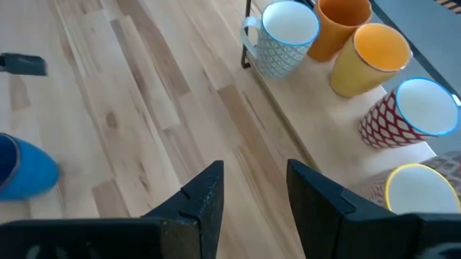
Considering the yellow-rimmed white mug at (408, 189) and the blue-rimmed mug at (287, 26), the object farther from the gripper's fingertips is the blue-rimmed mug.
The blue mug at (29, 169) and the red-patterned mug at (413, 115) differ in distance from the gripper's fingertips, and the closer object is the red-patterned mug.
